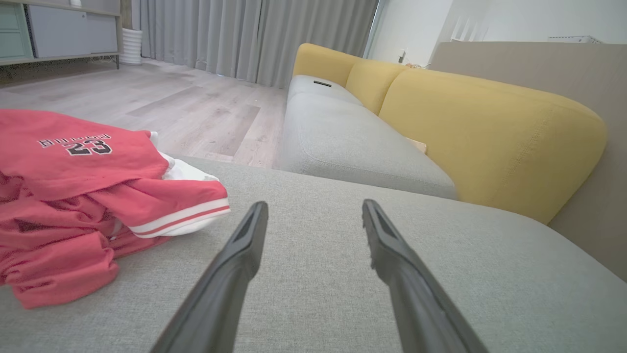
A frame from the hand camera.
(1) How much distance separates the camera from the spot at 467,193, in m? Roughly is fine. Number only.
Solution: 0.81
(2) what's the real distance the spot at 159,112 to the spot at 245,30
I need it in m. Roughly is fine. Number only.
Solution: 2.30
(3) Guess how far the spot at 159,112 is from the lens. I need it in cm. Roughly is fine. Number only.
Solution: 162
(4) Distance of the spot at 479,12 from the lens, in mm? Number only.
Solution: 1586
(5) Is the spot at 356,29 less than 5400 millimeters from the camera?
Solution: yes
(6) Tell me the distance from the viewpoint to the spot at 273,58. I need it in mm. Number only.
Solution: 3449
